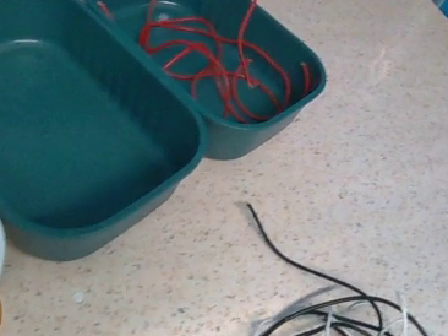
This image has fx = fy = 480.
### How far is the green bin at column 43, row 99 from where the fingertips are? [centimetres] Roughly is fine. Digits only.
37

